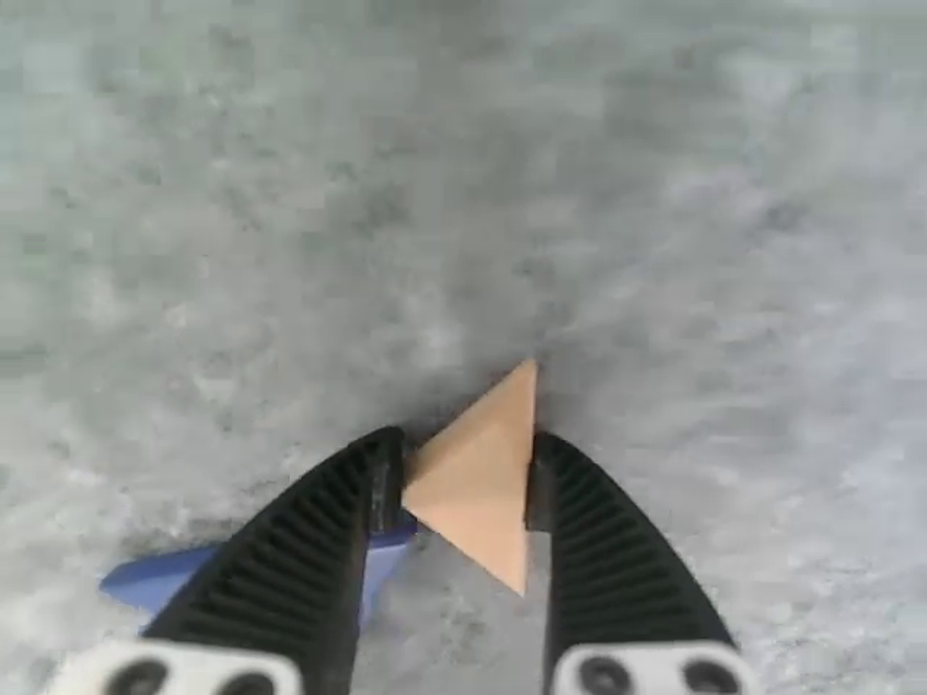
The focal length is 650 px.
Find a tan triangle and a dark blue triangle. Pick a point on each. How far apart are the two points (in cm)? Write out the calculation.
Tan triangle: at (485, 500), depth ≈ 11.6 cm
Dark blue triangle: at (161, 579), depth ≈ 13.3 cm
Offset across the image ≈ 6.9 cm
Depth offset = 13.3 - 11.6 = 1.7 cm
Total distance = sqrt(offset across the image^2 + depth offset^2) = sqrt(6.9^2 + 1.7^2) = 7.1 cm
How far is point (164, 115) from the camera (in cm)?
9.8
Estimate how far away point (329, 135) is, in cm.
9.9
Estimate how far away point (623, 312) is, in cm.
11.0
